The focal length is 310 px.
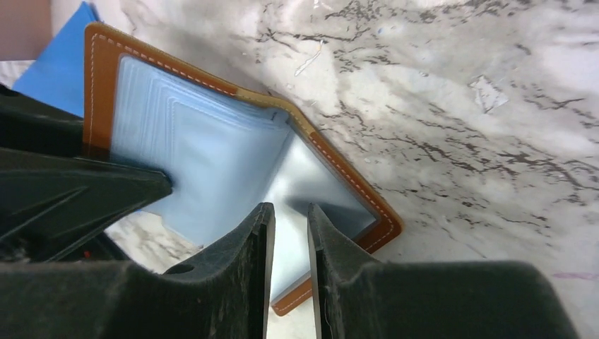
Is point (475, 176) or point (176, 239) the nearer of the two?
point (475, 176)

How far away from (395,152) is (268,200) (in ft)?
0.243

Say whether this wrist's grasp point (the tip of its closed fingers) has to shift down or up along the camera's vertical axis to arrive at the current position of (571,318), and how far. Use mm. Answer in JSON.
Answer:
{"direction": "down", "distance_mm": 31}

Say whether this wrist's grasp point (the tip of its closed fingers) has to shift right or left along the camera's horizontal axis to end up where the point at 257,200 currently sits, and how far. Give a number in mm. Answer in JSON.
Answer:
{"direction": "left", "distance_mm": 18}

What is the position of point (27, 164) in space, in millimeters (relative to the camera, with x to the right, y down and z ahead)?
(-114, -3, 126)

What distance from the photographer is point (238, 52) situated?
0.153m

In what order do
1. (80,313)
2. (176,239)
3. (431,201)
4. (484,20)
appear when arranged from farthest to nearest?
(176,239) > (431,201) > (484,20) > (80,313)

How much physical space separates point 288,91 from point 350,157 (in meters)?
0.042

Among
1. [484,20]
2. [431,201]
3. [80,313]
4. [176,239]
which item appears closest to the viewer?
[80,313]

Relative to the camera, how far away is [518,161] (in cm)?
9.8

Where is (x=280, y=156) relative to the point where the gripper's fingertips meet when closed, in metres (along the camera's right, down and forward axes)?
(-0.005, -0.026, 0.001)

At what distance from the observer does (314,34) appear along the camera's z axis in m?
0.126

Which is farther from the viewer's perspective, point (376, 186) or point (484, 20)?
point (376, 186)

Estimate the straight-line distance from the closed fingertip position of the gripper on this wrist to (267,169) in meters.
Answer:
0.023

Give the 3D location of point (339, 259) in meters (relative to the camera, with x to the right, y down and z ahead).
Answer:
(0.010, 0.023, 0.080)

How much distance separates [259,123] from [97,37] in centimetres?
6.7

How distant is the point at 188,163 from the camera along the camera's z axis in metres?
0.150

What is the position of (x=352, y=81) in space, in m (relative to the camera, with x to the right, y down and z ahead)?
(0.020, -0.036, 0.123)

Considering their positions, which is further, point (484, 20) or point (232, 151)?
point (232, 151)

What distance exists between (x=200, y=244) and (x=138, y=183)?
0.058 m

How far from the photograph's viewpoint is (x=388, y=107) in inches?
4.62

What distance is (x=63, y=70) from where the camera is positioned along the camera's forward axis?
0.862ft

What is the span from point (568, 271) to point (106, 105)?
0.617ft

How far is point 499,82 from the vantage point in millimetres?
94

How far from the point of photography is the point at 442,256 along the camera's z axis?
0.405 feet

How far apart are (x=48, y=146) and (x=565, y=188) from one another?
0.219m

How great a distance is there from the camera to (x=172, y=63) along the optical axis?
0.119 metres
